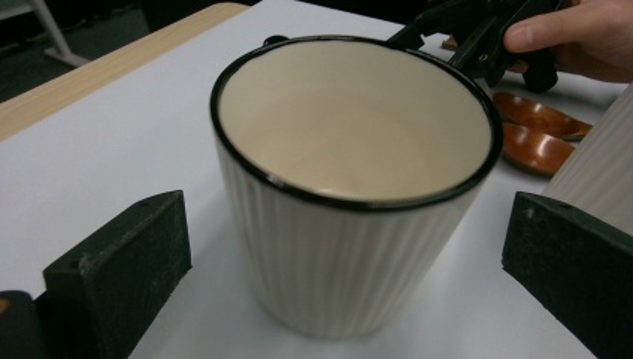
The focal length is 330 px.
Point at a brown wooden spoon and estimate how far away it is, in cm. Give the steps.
Pixel: (536, 153)
Edges: (527, 169), (540, 132)
Size in pixels = √((540 - 527)² + (169 - 132)²) = 39 px
Real size ≈ 2.6 cm
Distance from the camera = focal length · real size / size in pixels = 330 · 2.6 / 39 = 22.0 cm
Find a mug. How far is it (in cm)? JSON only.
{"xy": [375, 216], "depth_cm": 7.8}
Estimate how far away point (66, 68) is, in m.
1.549
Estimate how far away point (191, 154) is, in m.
0.219
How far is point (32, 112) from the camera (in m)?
0.276
